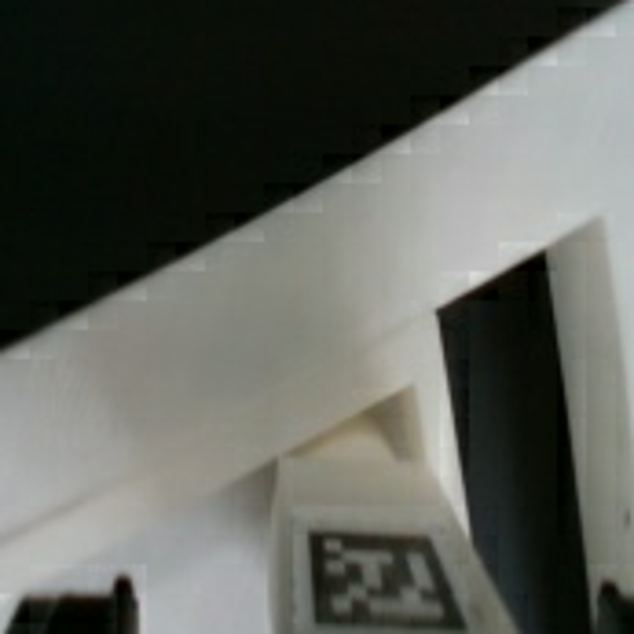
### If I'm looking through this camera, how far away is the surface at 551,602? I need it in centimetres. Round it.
15 centimetres

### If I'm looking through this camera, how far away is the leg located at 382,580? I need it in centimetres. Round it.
8 centimetres

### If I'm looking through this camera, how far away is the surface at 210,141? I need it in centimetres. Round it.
13 centimetres

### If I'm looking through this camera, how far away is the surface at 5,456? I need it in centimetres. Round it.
11 centimetres

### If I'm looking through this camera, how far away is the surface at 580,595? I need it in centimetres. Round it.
15 centimetres

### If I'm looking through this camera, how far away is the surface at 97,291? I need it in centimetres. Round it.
13 centimetres

